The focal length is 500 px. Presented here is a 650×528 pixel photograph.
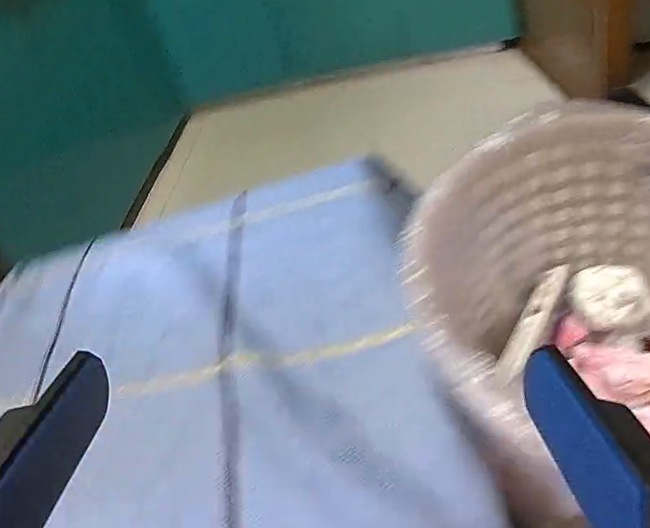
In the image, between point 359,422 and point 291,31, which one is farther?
point 291,31

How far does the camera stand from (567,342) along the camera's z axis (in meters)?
0.353

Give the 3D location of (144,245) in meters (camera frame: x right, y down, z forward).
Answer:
(-0.162, -0.014, 0.429)

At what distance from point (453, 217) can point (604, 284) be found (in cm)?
15.0

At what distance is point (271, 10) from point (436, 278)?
161.9cm

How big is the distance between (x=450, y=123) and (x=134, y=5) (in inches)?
44.19

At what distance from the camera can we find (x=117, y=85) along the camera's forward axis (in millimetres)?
1309

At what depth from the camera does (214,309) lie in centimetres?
34.1

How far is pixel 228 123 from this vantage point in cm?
170.2

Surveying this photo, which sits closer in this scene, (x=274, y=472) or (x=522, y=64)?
(x=274, y=472)

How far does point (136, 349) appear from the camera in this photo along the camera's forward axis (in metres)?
0.329

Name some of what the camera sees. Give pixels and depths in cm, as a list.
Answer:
- white crumpled wad (609, 296): 33.4 cm
- flat box (530, 334): 35.4 cm

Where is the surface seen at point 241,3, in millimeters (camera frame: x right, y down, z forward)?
(-295, -909, 1571)

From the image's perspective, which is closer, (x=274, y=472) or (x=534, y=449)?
(x=534, y=449)

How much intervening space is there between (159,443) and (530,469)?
0.653 ft

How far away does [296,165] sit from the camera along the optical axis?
136.1cm

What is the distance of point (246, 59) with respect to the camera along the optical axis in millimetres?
1715

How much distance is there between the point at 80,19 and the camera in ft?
3.688
